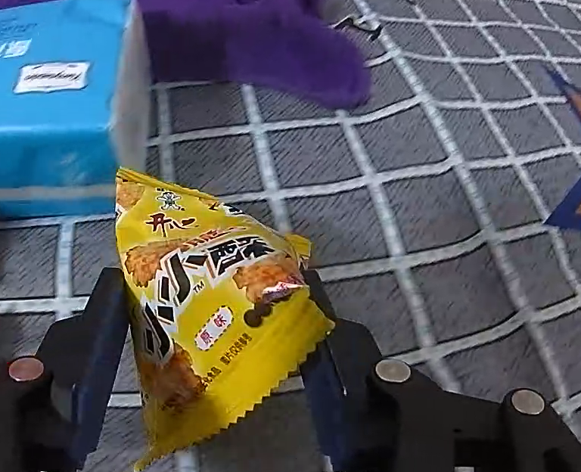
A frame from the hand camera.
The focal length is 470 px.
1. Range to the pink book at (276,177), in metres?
Pink book not found
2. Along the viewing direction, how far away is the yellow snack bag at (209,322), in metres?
Approx. 0.09 m
